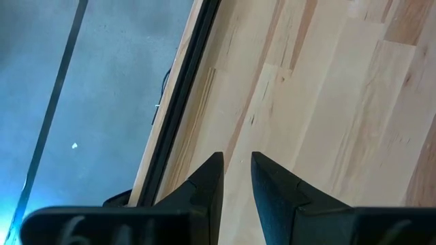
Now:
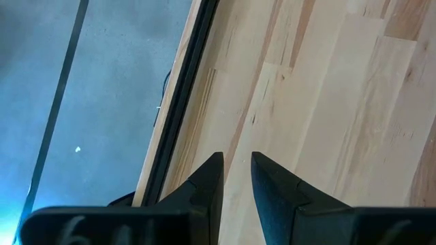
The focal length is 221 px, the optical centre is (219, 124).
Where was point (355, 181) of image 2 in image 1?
[351, 184]
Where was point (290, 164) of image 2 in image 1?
[288, 164]
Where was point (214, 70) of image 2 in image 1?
[214, 69]
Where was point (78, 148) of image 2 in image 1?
[75, 145]
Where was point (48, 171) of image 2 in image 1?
[43, 166]
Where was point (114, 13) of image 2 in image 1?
[115, 10]
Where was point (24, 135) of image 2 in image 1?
[21, 129]
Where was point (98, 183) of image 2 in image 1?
[94, 180]
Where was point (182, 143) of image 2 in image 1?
[180, 141]
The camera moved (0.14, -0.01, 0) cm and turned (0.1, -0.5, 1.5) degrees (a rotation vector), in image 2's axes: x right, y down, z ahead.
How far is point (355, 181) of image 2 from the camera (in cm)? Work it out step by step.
Match in image 1: (351, 184)
Lens distortion: small
Corrected for the turn = (351, 184) rotated by (-0.1, 0.5, -1.5) degrees = (355, 181)
Disparity in x = 355 - 355 = 0 px, too small to triangulate
Depth by eye: about 29.3 cm
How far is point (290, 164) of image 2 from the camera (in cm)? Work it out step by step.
Match in image 1: (288, 164)
Lens distortion: small
Corrected for the turn = (288, 164) rotated by (-0.1, 0.5, -1.5) degrees = (291, 163)
Disparity in x = 291 - 290 = 1 px, too small to triangulate
Depth by eye: about 31.6 cm
